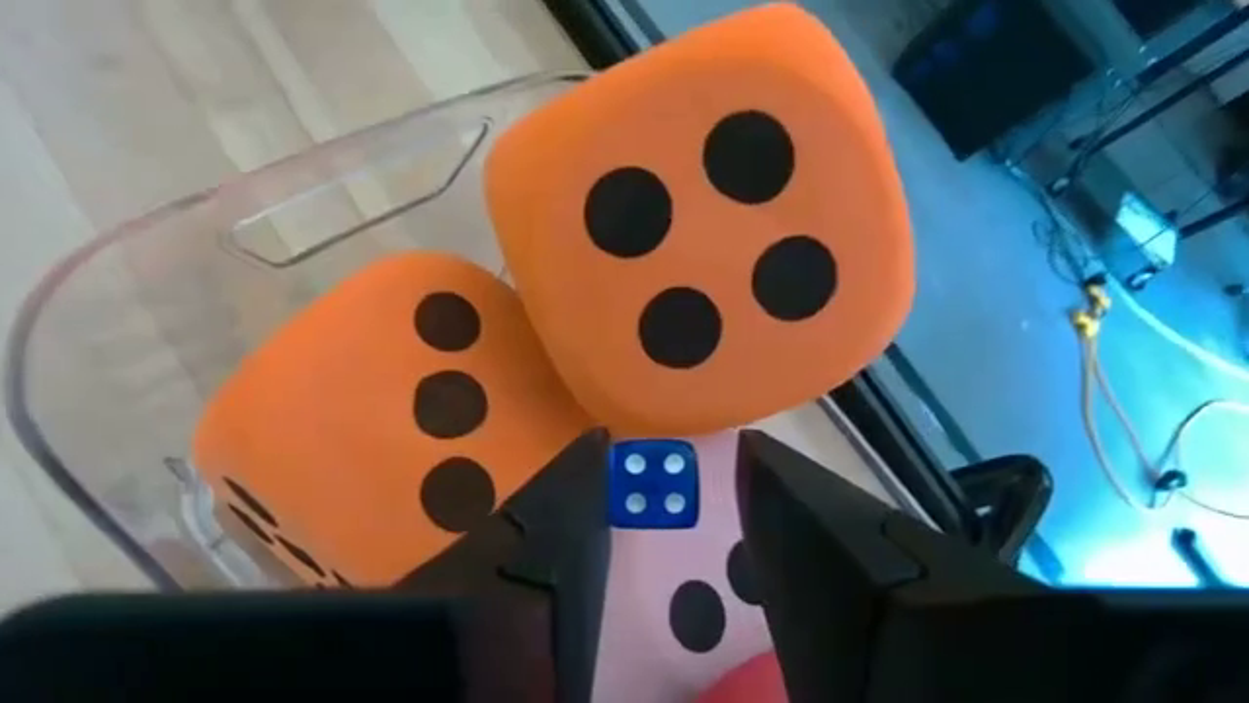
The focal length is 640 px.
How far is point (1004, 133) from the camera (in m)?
2.29
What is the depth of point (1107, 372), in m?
2.34
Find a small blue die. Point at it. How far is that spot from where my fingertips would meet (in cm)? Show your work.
Where the fingertips would meet: at (683, 456), depth ~ 10.9 cm
Small blue die: at (652, 485), depth ~ 10.2 cm
Forward = object depth - fingertip depth = 10.2 - 10.9 = -0.7 cm
Right of the fingertips ~ -0.6 cm
Down from the fingertips ~ 0.3 cm
Distance = sqrt(forward**2 + right**2 + down**2) = sqrt((-0.7)**2 + (-0.6)**2 + 0.3**2) = 1.0 cm
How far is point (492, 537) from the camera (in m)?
0.07
